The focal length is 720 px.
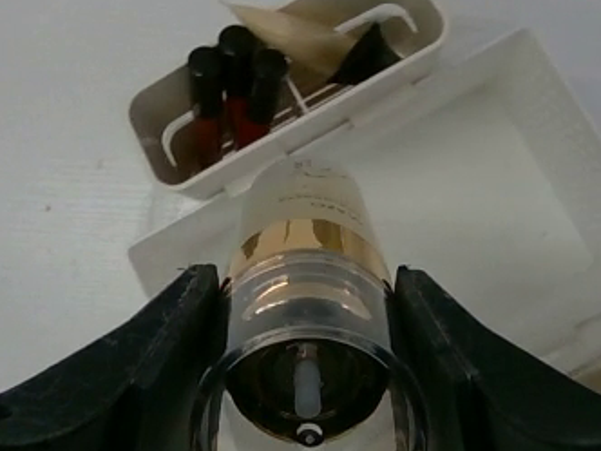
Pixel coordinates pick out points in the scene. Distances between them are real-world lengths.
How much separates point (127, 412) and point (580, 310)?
35.1 cm

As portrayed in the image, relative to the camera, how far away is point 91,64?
1.341 feet

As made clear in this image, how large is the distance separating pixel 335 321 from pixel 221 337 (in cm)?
1.9

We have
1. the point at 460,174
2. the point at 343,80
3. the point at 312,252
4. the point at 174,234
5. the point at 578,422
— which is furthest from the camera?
the point at 460,174

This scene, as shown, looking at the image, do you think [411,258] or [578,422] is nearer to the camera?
[578,422]

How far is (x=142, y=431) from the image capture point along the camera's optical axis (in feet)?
0.25

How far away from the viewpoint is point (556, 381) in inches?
3.36

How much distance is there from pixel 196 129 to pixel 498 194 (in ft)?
0.59

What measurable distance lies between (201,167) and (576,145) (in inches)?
6.58

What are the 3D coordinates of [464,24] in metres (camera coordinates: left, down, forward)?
(-0.092, -0.113, 0.394)

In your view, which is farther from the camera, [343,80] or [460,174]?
[460,174]

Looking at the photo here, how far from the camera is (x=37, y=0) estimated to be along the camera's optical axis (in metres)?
0.41

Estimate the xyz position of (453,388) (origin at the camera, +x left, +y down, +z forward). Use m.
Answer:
(-0.018, 0.019, 0.084)

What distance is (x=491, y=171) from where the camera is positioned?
38.7cm

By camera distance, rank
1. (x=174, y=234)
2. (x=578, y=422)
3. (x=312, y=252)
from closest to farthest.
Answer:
(x=578, y=422)
(x=312, y=252)
(x=174, y=234)

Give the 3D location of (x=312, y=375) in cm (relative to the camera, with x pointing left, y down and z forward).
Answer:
(-0.2, 2.3, 11.0)

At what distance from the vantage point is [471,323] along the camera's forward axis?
10.7 cm

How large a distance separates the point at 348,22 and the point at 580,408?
22.6 cm

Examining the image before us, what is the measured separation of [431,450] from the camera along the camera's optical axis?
10.0 centimetres

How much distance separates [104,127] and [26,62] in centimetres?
6.2

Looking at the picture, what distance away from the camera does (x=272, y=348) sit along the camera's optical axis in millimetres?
113

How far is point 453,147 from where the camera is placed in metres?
0.39

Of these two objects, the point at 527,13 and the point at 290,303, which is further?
the point at 527,13
